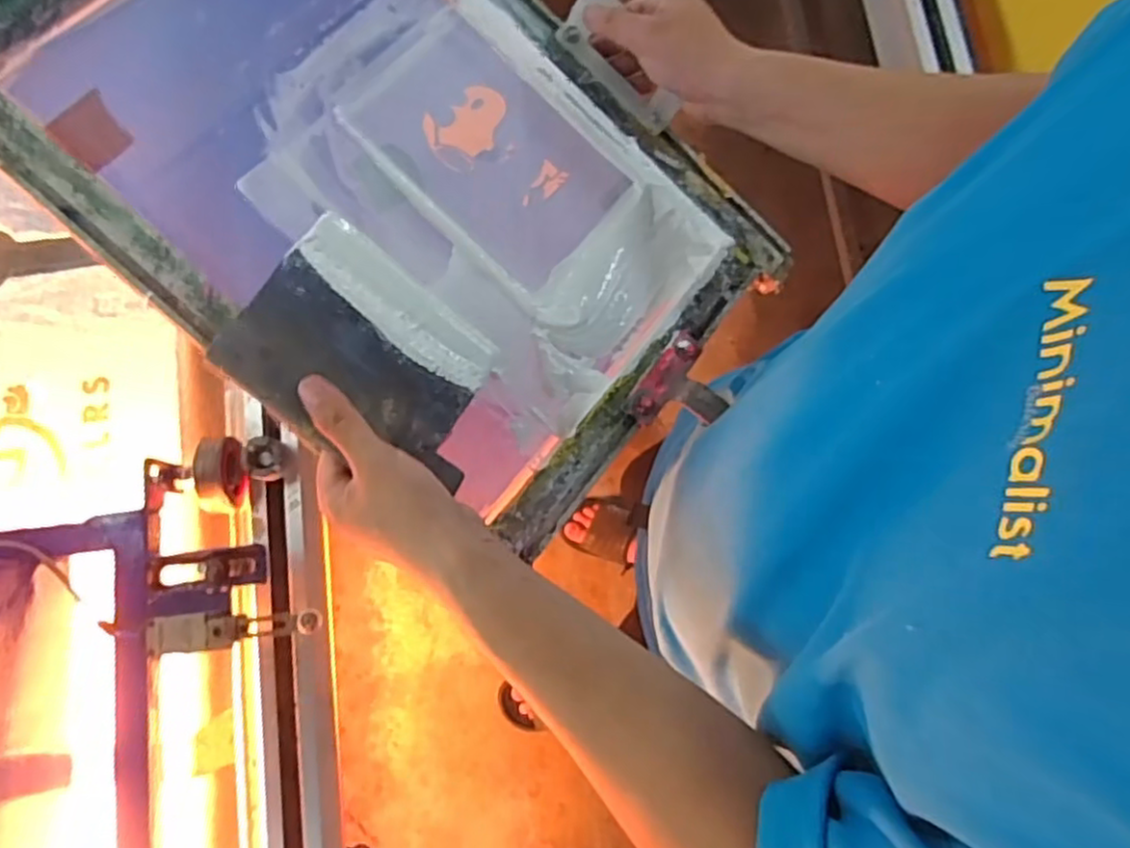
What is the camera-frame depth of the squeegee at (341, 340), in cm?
44.7
